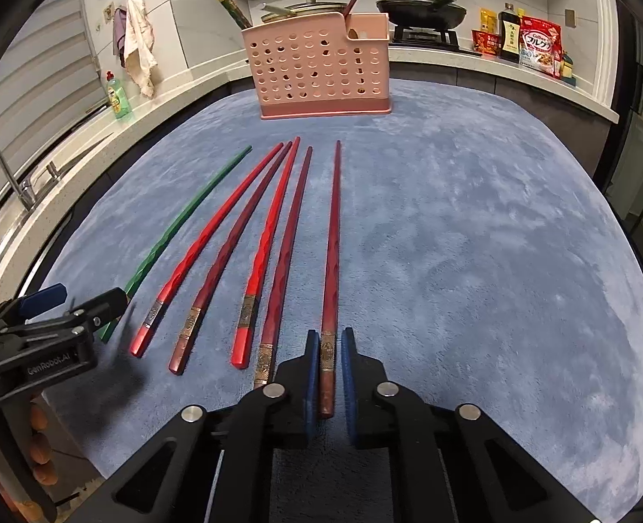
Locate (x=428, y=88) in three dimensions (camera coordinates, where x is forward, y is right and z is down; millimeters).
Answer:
(392, 195, -327)

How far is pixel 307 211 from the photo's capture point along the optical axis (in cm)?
18.6

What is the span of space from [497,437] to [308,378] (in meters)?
0.064

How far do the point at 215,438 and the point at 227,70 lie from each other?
90.4 centimetres

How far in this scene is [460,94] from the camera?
37.1cm

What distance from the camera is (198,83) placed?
1.758 ft

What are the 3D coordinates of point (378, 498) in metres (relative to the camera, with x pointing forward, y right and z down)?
(0.073, 0.022, 0.095)

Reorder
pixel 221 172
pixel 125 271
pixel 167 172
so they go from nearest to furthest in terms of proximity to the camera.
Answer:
pixel 125 271
pixel 221 172
pixel 167 172

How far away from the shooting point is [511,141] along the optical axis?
0.238 m

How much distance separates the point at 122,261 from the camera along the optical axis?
0.614 ft

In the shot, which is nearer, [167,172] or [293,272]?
[293,272]

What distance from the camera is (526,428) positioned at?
0.076 meters

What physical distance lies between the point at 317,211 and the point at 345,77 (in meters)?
0.213

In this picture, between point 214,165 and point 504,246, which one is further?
point 214,165

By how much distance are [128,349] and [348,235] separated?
0.164 m

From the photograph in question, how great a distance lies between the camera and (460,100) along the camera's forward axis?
339mm

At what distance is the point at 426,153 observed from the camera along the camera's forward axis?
22.1 cm

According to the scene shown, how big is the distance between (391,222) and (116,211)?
311 mm

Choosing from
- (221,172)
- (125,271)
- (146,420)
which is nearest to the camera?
(146,420)

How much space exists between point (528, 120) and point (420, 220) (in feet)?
1.195

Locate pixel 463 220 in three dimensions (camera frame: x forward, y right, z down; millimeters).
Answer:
(161, 96, -28)

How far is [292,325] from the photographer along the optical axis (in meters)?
0.132

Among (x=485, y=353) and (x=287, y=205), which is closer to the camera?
(x=485, y=353)
